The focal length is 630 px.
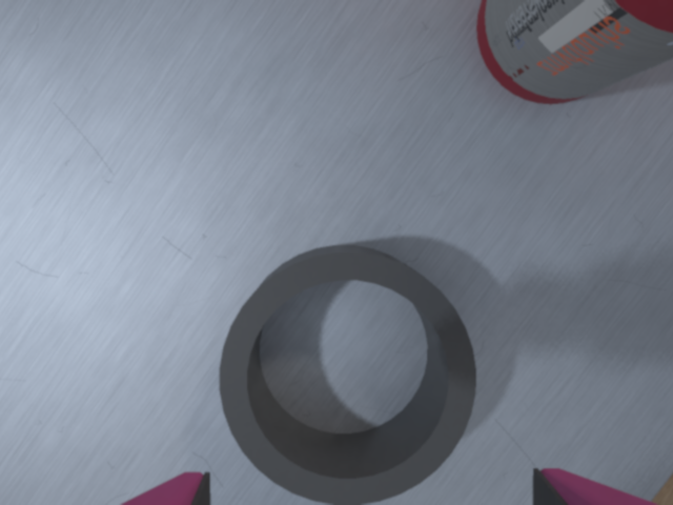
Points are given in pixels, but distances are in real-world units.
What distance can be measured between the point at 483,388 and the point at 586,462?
0.059 metres

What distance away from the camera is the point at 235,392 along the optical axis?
0.772 feet

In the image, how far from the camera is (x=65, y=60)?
272 millimetres

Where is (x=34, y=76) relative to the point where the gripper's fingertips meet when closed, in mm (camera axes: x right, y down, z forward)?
(-140, -128, 142)

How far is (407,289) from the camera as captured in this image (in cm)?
23.4

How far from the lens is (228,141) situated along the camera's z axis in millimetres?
276

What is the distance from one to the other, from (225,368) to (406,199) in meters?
0.109

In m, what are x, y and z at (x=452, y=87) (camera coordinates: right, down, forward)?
(0.051, -0.072, 0.277)

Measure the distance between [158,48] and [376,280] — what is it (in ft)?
0.465

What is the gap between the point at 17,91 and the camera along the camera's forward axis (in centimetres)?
27.2

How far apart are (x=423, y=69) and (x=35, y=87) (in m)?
0.171

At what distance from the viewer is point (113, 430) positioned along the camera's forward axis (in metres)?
0.284

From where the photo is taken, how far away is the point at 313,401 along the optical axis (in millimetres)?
285

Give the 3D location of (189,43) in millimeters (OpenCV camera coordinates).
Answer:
(-64, -91, 273)

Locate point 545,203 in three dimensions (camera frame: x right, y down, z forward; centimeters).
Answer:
(9.3, -2.2, 28.1)

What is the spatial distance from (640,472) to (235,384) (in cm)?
19.3

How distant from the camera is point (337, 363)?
284 mm

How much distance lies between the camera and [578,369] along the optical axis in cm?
28.7

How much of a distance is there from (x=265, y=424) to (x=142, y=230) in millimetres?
102
